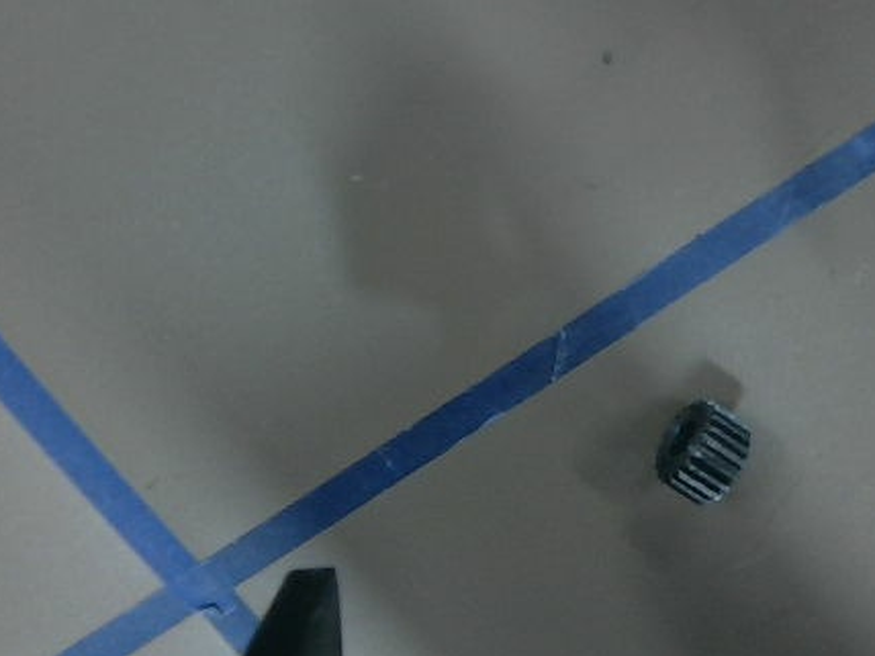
The gripper's vertical error to the small dark toothed bearing gear, expressed in its own frame, is 0.5cm up.
The side offset from the fingertips to the small dark toothed bearing gear works out to 2.3cm to the right.
In the pointing direction, the distance still to close between the jaws and the small dark toothed bearing gear is 5.8cm.
